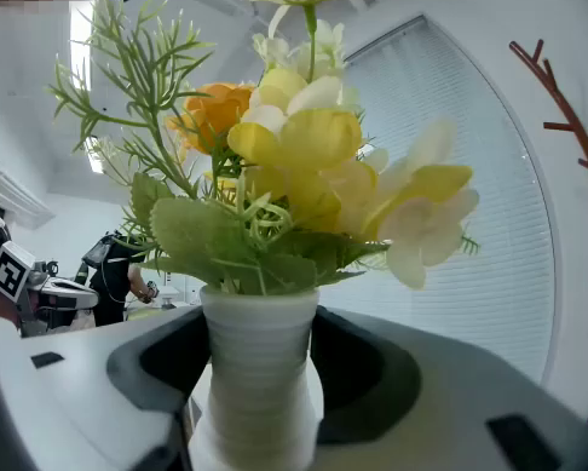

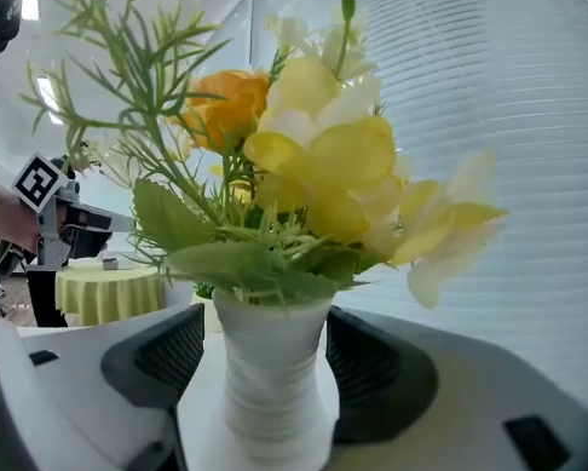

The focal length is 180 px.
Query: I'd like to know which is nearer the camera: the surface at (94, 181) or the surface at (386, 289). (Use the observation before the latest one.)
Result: the surface at (386, 289)
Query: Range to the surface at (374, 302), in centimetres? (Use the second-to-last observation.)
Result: 71.5 cm
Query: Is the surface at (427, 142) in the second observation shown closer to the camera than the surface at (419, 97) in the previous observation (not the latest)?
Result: yes
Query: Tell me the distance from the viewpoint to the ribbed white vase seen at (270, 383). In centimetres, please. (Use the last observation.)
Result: 9.3 cm
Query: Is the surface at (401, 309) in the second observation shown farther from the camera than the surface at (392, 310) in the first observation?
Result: no
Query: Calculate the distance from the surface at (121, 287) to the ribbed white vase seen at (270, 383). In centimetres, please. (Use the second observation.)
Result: 111.1 cm
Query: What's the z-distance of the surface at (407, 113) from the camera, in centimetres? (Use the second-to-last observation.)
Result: 62.3 cm
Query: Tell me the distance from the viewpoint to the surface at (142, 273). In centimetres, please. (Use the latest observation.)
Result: 92.5 cm
